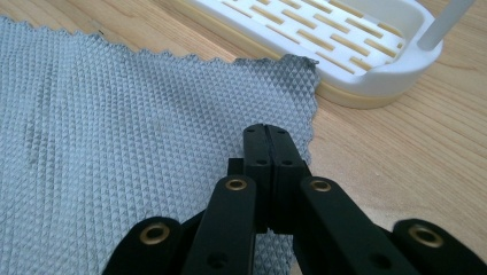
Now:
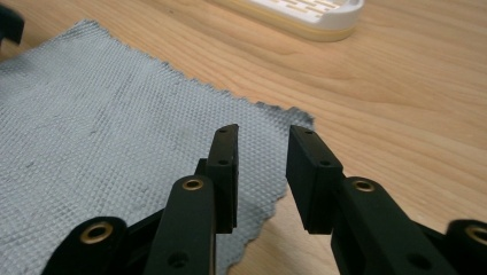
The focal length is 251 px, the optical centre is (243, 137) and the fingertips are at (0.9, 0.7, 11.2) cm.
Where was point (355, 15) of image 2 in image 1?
[415, 76]
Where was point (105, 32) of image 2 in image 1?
out of view
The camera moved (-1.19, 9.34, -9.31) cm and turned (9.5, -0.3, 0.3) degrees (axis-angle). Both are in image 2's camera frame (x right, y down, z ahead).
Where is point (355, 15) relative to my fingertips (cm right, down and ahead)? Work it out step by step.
In image 1: (415, 76)
Lens distortion: small
Without the rotation = (415, 76) rotated by (-9.5, 0.3, -0.3) degrees = (412, 118)
Disparity in y = 118 - 15 = 103 px
Pixels from centre = 118 - 137 = -19 px
Depth = (focal length · move down - pixels from centre · move ahead) / disparity = (251 · 9.34 - (-19) · (-9.31)) / 103 = (2344.34 - 176.89) / 103 = 2167.45 / 103 = 21.0 cm
Right of the camera ≈ 9.5 cm
Down from the camera ≈ -10.3 cm
Offset = (right, down, depth) - fingertips = (9.5, -10.3, 21.0) - (0.9, 0.7, 11.2) = (8.6, -11.0, 9.8) cm
Would the fingertips close on that exact spot? no
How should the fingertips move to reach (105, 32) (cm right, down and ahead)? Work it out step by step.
In image 1: out of view, so can't triangulate
Depth ≈ 22.8 cm
Right of the camera ≈ -12.7 cm
Down from the camera ≈ -9.7 cm
Offset = (right, down, depth) - fingertips = (-12.7, -9.7, 22.8) - (0.9, 0.7, 11.2) = (-13.6, -10.4, 11.6) cm
Would the fingertips close on that exact spot? no
